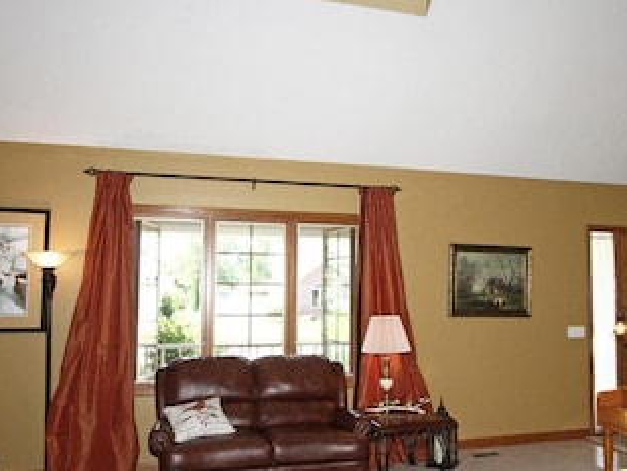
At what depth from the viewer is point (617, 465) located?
3.98 m

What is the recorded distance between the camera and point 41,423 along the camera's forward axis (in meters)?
4.89

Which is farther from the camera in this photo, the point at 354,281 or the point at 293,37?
the point at 354,281

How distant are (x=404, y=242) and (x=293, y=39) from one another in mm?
2085

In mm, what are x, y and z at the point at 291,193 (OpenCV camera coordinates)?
(-176, -355, 5363)

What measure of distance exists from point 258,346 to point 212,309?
51cm

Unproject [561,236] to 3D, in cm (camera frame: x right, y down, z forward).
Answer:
(248, 1, 594)

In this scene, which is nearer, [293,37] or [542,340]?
[293,37]

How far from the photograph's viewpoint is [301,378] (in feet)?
15.6

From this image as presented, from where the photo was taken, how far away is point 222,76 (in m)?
4.63

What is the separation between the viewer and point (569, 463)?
4.91m

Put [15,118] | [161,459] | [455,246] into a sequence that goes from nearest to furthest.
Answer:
[161,459] < [15,118] < [455,246]

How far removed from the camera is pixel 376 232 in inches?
212

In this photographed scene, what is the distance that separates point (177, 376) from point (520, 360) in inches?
126

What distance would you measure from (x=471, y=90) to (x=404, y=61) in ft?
2.16

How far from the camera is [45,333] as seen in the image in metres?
4.89

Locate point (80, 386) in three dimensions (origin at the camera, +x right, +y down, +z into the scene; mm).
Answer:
(-1711, 1126, 4697)

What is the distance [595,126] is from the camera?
5366mm

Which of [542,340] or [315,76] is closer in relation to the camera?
[315,76]

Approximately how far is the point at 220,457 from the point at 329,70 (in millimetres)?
2844

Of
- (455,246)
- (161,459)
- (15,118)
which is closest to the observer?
(161,459)

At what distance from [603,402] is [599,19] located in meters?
2.76

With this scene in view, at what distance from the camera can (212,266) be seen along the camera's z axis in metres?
5.24
